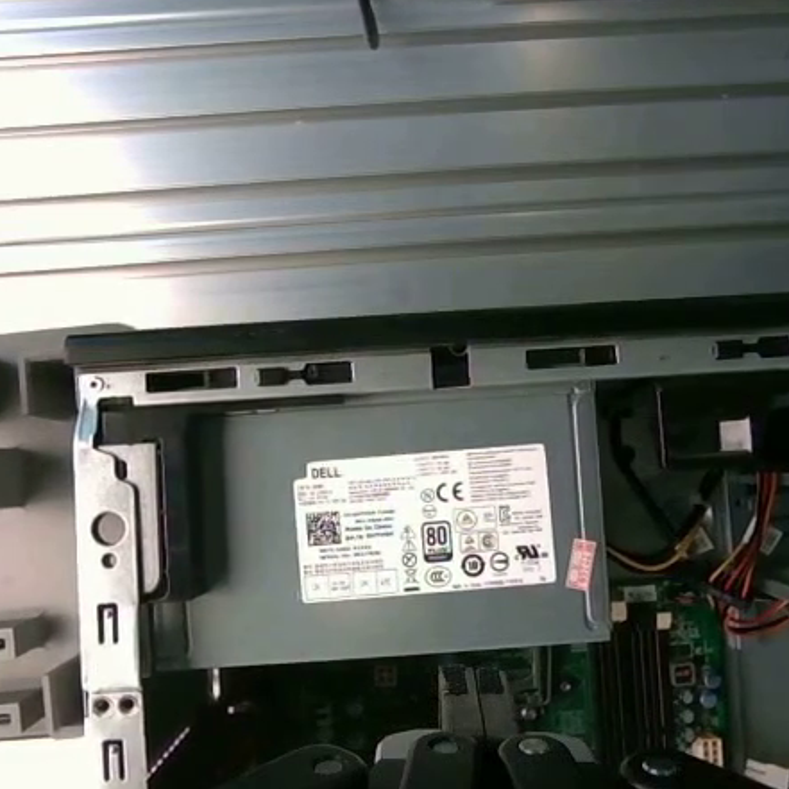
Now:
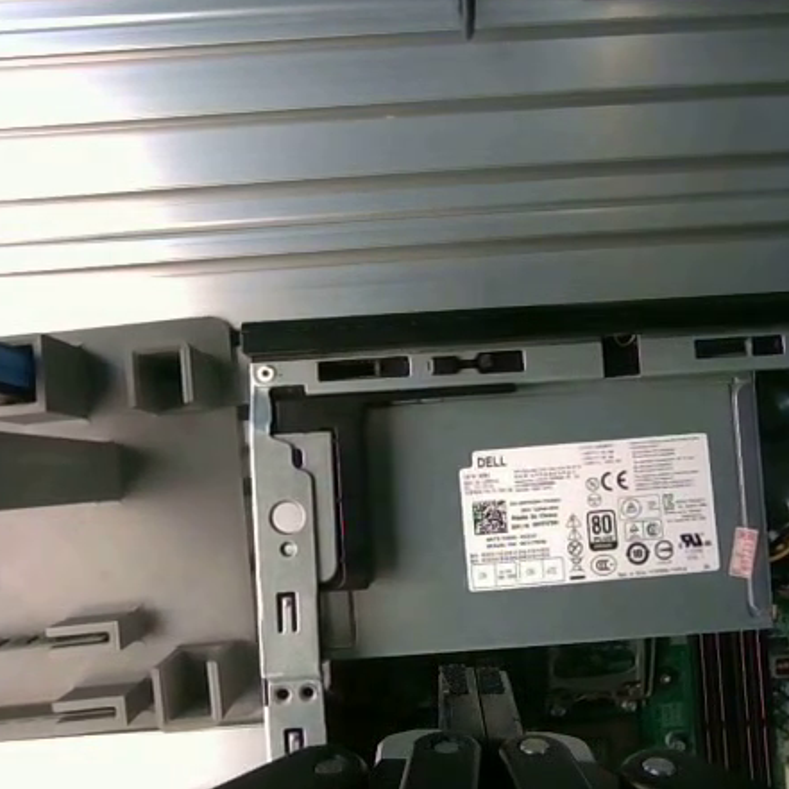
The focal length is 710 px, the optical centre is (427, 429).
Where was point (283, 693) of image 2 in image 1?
[103, 705]
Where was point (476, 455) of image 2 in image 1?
[311, 466]
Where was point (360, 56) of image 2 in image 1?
[268, 61]
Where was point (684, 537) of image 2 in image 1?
[520, 549]
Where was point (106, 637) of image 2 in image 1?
[1, 644]
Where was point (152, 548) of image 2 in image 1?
[55, 554]
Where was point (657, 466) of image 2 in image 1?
[493, 477]
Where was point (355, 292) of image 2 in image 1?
[260, 298]
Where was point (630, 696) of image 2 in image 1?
[529, 704]
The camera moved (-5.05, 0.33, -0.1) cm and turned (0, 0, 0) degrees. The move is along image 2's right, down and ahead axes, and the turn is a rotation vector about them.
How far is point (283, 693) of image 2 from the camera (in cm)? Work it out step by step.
In image 1: (103, 705)
Lens distortion: small
Without the rotation = (103, 705) rotated by (0, 0, 0) degrees = (103, 705)
Parallax in x = 103 − 283 = -180 px
Pixels from centre = 103 − 427 = -324 px
Depth = (focal length × move right − pixels from centre × move ahead) ÷ parallax = (710 × (-5.05) − (-324) × (-0.1)) ÷ (-180) = (-3585.5 − 32.4) ÷ (-180) = -3617.9 ÷ (-180) = 20.1 cm
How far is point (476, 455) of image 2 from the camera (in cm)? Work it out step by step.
In image 1: (311, 466)
Lens distortion: small
Without the rotation = (311, 466) rotated by (0, 0, 0) degrees = (311, 466)
Parallax in x = 311 − 476 = -165 px
Pixels from centre = 311 − 427 = -116 px
Depth = (focal length × move right − pixels from centre × move ahead) ÷ parallax = (710 × (-5.05) − (-116) × (-0.1)) ÷ (-165) = (-3585.5 − 11.6) ÷ (-165) = -3597.1 ÷ (-165) = 21.8 cm
